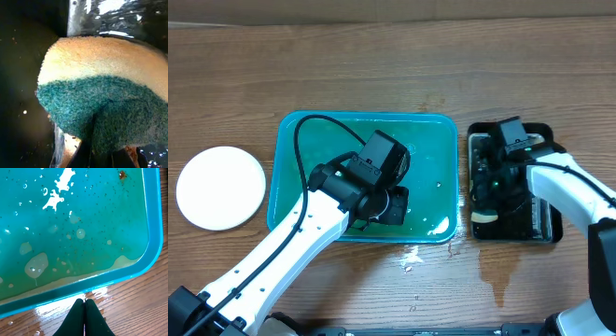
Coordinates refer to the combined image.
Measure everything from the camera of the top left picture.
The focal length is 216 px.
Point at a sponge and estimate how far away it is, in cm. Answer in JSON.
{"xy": [115, 93], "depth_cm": 7.6}
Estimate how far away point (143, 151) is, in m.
0.100
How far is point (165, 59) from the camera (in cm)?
8.2
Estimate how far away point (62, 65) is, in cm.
7.8
